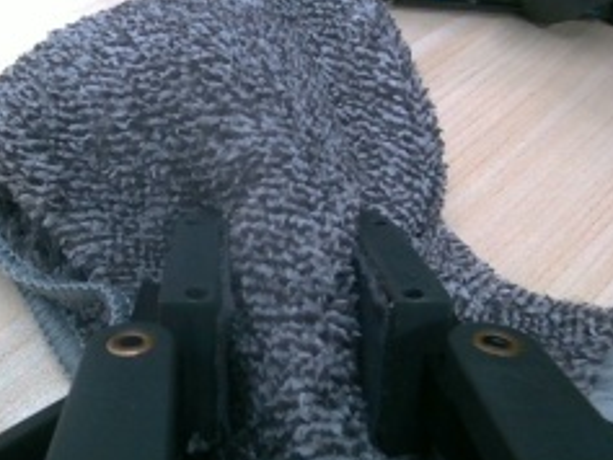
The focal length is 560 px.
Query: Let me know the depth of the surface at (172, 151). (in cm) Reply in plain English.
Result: Estimated at 8.9 centimetres.
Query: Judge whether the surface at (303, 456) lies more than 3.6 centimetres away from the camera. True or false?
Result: True.
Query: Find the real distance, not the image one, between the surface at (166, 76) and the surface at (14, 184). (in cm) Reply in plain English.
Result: Close to 3.2 centimetres.
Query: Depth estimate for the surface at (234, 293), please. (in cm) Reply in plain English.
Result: That's 8.0 centimetres.
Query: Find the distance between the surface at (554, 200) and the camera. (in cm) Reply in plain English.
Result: Around 15.3 centimetres.
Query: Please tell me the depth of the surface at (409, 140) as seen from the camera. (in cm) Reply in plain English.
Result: 10.1 centimetres from the camera.
